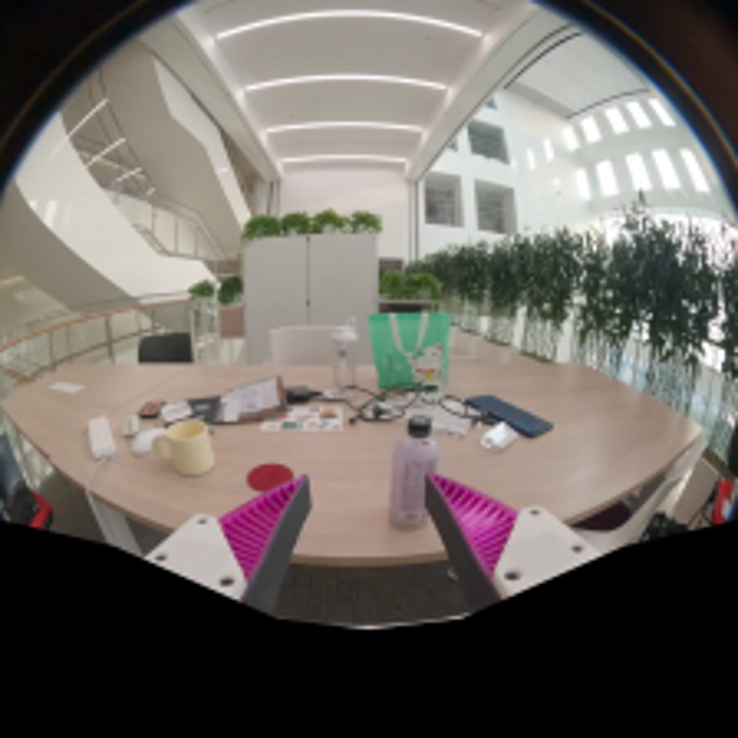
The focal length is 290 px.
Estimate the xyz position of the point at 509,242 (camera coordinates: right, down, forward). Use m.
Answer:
(1.849, -1.677, 3.270)

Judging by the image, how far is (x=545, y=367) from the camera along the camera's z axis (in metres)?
1.323

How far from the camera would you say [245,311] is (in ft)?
10.262

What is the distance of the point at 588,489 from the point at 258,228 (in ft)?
11.611

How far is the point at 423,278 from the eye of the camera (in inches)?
131.17

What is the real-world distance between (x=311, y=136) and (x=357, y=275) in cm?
393.7

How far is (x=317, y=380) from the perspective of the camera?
3.545ft

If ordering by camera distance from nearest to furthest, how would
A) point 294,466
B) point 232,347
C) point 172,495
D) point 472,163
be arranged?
point 172,495 < point 294,466 < point 232,347 < point 472,163

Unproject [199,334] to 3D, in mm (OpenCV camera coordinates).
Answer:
(-2556, -492, 3728)

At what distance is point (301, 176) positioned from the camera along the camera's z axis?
5768 millimetres

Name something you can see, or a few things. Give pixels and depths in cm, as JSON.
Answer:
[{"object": "bottle", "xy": [410, 472], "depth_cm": 34.7}]

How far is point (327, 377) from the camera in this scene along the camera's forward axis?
1112 millimetres

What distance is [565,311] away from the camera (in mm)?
2536

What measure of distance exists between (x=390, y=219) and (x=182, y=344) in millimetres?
5797

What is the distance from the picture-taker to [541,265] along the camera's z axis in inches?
105.82

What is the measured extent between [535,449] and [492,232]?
6.048 metres

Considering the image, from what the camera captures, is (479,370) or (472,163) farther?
(472,163)

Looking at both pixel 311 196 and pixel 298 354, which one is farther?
pixel 311 196
